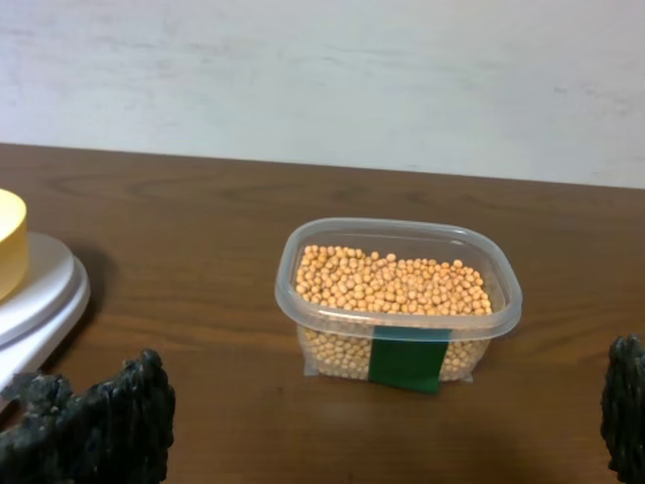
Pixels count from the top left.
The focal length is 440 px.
> Along the approach vector, what's the offset from the TCP to the white scale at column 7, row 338, in centimeters?
14.3 centimetres.
> If the gripper were to line up with the white scale, would it shift left or right?
Left.
> Which side would I find the green label on relative to my fingers, left or right?
Right.
> How far does the arm still need to advance before the fingertips are even with the green label, in centimeters?
14.9 centimetres.
